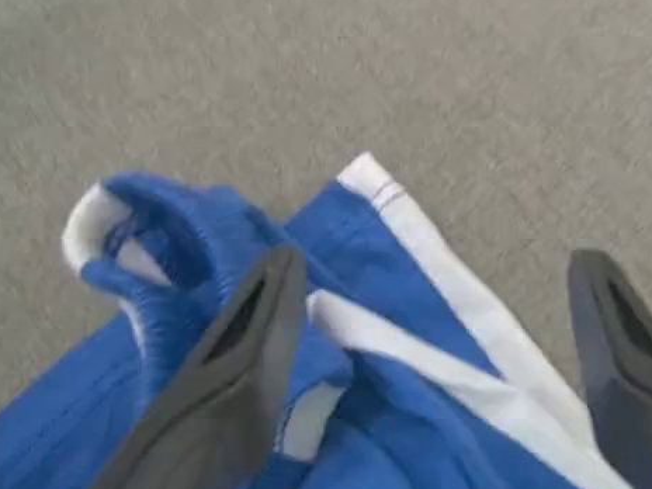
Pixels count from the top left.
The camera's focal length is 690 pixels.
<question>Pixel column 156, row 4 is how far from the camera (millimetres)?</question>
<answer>It's 284 millimetres away.</answer>
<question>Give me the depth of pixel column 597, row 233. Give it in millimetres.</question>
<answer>Roughly 233 millimetres from the viewpoint.</answer>
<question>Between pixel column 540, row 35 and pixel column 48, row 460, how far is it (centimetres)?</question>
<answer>22.6 centimetres</answer>
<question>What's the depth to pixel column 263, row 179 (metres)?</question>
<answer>It's roughly 0.249 metres from the lens.</answer>
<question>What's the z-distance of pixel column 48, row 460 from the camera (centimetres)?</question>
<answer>21.2 centimetres or so.</answer>
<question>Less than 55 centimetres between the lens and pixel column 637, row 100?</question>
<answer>Yes</answer>
